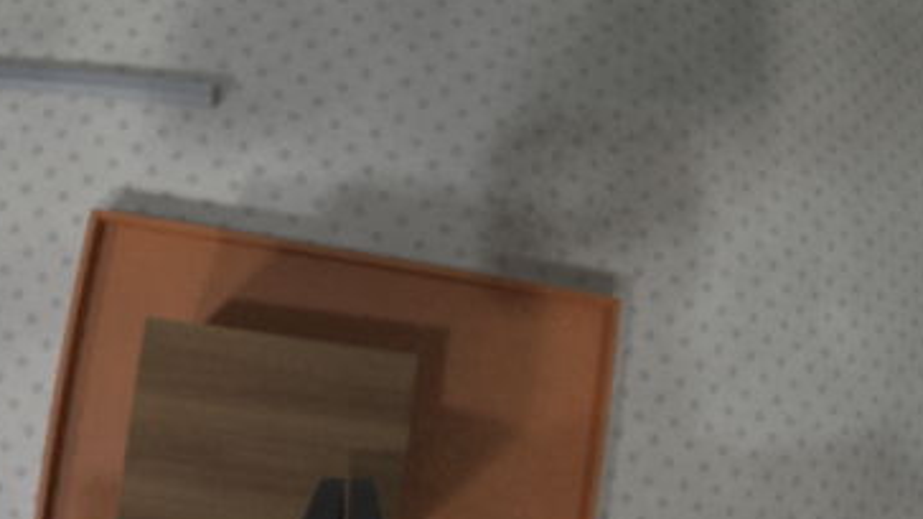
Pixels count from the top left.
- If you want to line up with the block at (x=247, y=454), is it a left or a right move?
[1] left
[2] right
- [1]
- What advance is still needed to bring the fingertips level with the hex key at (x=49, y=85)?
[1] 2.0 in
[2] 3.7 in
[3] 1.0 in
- [2]
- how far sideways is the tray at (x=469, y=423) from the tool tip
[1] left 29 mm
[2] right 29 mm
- [2]
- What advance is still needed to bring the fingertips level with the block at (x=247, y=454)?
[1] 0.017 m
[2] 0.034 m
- [1]
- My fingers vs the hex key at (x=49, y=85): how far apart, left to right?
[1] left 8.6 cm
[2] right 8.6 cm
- [1]
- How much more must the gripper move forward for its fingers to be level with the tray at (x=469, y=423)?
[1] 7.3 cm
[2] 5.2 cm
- [1]
